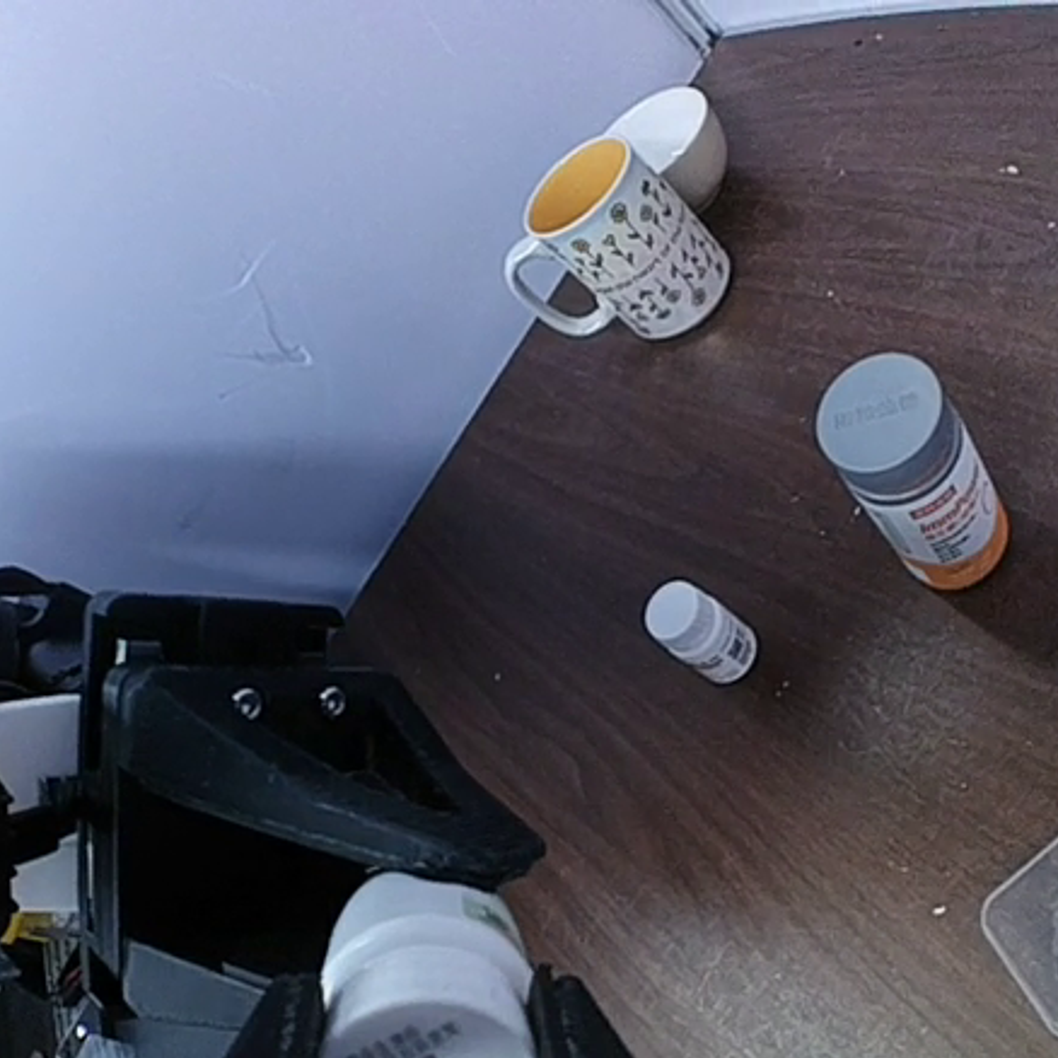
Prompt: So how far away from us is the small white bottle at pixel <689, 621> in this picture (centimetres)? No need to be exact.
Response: It's roughly 35 cm from the lens.

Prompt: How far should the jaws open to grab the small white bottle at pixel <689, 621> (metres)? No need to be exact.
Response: About 0.03 m.

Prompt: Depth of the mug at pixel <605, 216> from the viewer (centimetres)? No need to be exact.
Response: About 44 cm from the camera.

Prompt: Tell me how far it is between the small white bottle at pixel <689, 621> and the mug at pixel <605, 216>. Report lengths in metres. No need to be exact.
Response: Estimated: 0.25 m.

